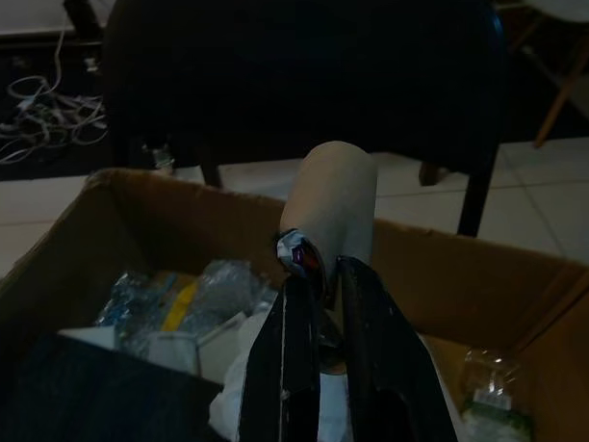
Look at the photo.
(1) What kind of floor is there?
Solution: The floor is covered in pale tiles.
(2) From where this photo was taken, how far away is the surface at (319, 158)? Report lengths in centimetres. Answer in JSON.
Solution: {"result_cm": 14.1}
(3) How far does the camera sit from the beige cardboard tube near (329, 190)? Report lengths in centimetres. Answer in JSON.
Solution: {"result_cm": 12.2}
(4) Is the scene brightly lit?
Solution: No, it's quite dark.
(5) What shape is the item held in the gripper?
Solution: Roughly cylindrical.
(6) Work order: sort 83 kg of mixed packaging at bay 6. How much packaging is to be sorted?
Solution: The work order says to sort 83 kg of mixed packaging.
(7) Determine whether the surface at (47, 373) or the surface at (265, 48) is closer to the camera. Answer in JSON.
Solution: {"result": "surface at (47, 373)"}
